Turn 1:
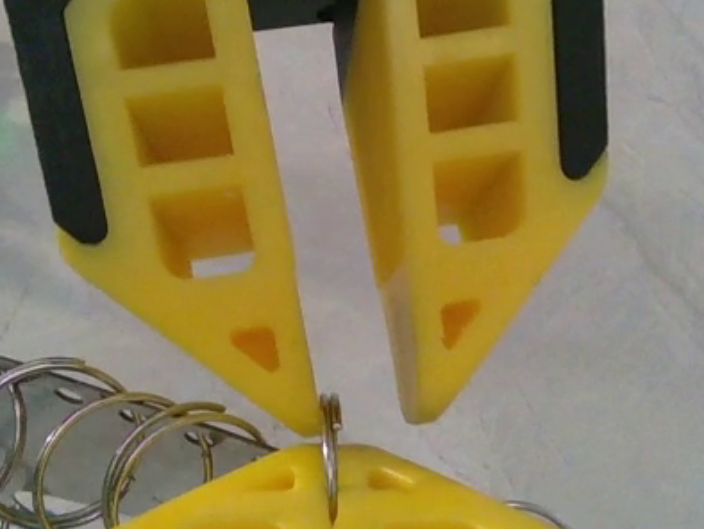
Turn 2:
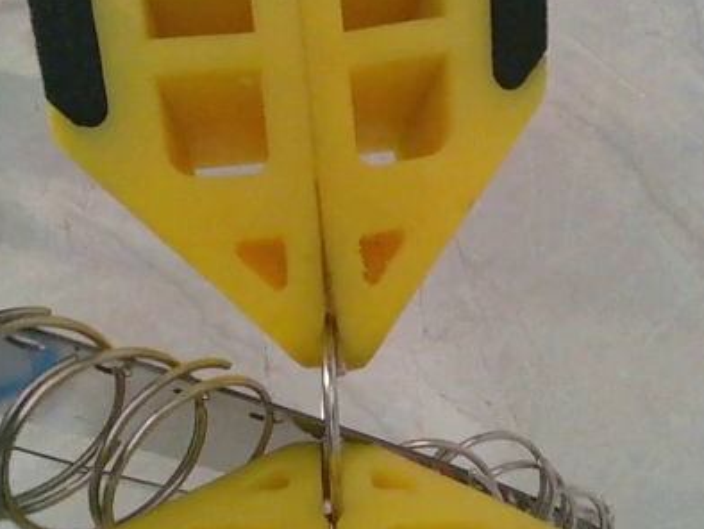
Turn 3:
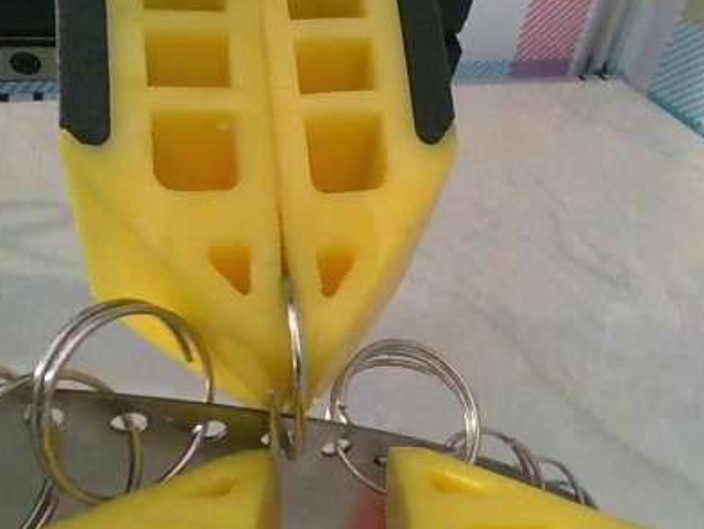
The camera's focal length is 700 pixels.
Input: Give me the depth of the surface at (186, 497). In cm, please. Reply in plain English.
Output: That's 7.7 cm.
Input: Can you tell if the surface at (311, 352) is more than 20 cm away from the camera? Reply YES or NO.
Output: NO
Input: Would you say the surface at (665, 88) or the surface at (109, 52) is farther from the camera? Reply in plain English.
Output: The surface at (665, 88) lies farther out.
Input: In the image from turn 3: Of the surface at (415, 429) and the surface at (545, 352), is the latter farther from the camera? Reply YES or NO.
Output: YES
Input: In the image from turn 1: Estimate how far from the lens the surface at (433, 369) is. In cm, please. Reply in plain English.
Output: Roughly 8.7 cm.
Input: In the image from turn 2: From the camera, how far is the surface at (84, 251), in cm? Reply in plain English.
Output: Somewhere near 31.1 cm.
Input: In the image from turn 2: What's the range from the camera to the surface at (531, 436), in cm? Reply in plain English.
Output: Approximately 27.7 cm.
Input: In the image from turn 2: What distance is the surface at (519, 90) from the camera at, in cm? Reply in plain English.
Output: About 7.2 cm.
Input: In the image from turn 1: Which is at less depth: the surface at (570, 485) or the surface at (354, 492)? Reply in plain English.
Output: It looks like the surface at (354, 492) is nearer.
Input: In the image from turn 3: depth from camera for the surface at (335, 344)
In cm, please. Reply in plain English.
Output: I'd estimate 8.4 cm.
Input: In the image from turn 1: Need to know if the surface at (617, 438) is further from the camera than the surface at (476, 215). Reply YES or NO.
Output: YES
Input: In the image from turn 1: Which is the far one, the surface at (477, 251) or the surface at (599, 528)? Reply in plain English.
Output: Farther: the surface at (599, 528)
